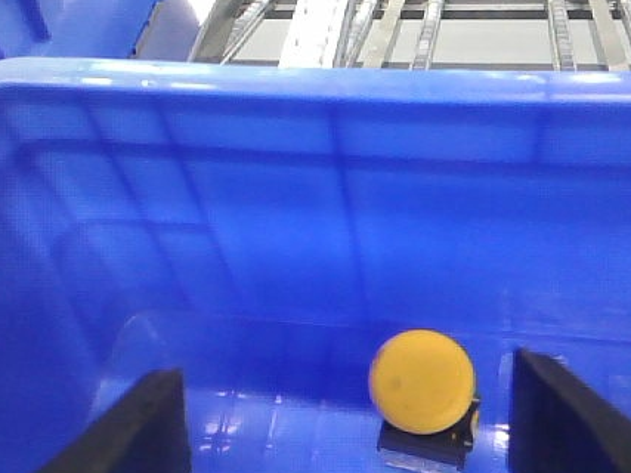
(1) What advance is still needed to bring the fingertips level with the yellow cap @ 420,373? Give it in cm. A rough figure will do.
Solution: Approx. 13 cm.
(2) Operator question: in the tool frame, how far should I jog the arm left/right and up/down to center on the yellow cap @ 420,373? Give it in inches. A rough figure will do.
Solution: The gripper should go 1 in to the right and 3 in down.
